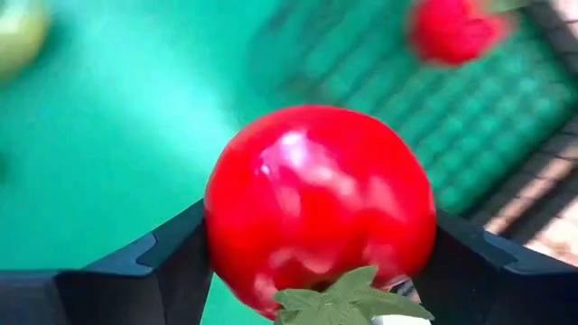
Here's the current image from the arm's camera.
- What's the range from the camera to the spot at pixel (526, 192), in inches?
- 12 in
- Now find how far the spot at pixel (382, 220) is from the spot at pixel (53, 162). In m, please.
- 0.31 m
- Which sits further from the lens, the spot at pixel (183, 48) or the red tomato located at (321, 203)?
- the spot at pixel (183, 48)
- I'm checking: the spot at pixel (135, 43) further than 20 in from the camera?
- no
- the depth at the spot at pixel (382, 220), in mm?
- 72 mm
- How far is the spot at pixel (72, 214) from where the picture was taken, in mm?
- 283 mm
